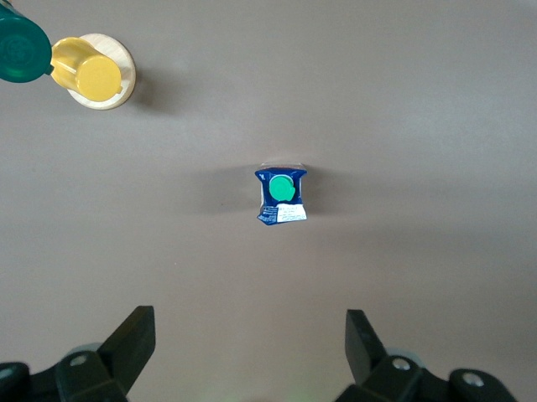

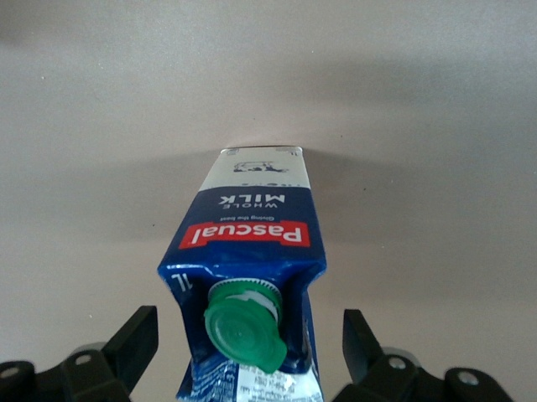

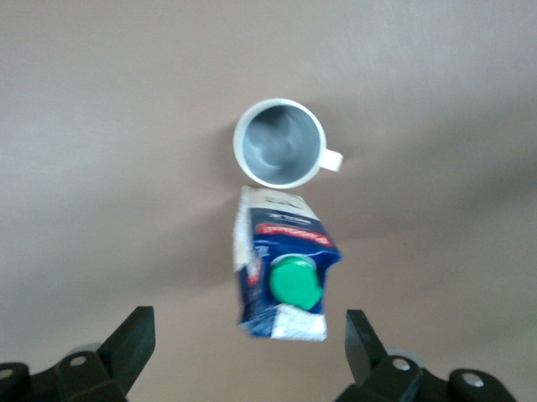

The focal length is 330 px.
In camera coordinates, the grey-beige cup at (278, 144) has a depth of 0.394 m.
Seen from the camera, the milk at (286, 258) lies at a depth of 0.230 m.
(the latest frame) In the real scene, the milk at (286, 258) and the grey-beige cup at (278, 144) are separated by 0.198 m, point to point.
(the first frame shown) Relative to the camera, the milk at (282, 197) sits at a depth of 0.421 m.
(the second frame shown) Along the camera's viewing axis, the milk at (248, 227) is 0.149 m out.
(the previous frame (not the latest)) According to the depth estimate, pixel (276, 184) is 0.200 m from the camera.
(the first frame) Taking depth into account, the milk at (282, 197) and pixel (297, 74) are 0.283 m apart.
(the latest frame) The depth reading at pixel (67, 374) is 0.097 m.
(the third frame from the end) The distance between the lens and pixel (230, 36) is 0.580 m.
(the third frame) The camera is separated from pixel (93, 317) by 0.436 m.
